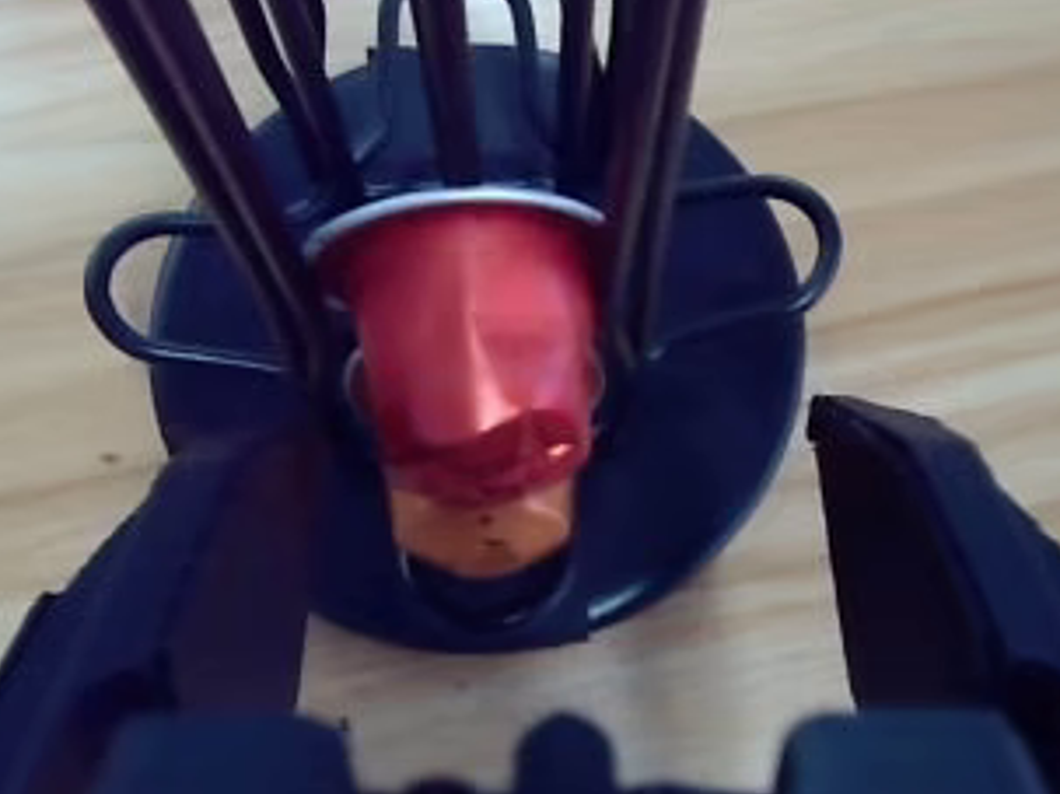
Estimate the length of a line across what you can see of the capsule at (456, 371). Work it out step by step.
Actual size ≈ 3.5 cm
Edges: (456, 190), (456, 501)
Size in pixels = 501 - 190 = 311 px
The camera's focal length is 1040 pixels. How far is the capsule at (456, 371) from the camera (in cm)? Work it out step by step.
Depth = focal length × actual size / size in pixels = 1040 × 3.5 / 311 = 11.7 cm
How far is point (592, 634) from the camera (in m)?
0.169
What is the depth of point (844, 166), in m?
0.196
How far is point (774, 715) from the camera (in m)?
0.167
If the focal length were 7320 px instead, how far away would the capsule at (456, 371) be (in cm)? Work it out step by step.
Depth = focal length × actual size / size in pixels = 7320 × 3.5 / 311 = 82.4 cm
